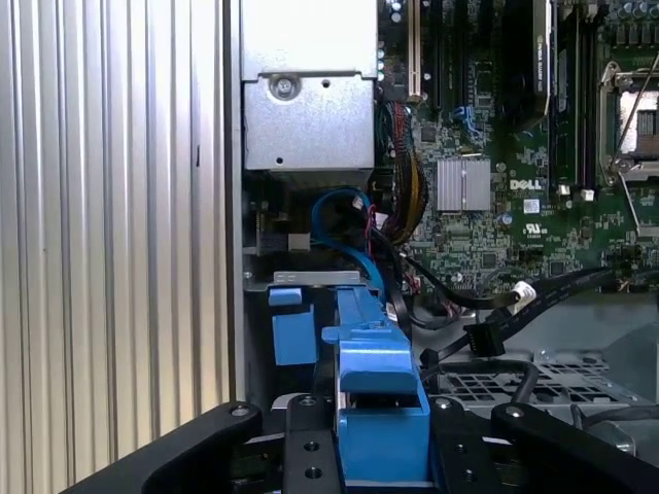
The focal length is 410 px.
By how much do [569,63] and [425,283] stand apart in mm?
207

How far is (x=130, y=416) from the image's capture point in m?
0.36

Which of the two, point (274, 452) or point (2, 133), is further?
point (2, 133)

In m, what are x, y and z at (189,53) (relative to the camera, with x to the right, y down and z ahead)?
(-0.125, -0.176, 0.359)

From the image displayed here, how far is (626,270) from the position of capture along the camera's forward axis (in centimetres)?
33.7

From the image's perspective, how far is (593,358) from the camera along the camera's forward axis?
351 millimetres

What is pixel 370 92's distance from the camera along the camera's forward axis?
19.5 cm

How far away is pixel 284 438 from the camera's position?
9.5 centimetres

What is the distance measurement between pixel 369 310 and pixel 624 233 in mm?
288

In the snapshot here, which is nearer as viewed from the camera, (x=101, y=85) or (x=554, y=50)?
(x=554, y=50)

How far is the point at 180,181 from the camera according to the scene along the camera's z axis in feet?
1.18

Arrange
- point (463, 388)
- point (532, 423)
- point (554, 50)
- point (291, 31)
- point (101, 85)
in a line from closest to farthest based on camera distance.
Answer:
point (532, 423)
point (291, 31)
point (554, 50)
point (463, 388)
point (101, 85)

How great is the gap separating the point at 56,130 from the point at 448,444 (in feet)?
1.34

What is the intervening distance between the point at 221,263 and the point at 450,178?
0.685ft

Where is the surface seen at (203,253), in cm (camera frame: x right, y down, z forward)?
(-11.3, 0.2, 36.2)

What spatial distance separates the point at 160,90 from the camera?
14.13 inches

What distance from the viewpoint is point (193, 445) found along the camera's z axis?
9.1 centimetres
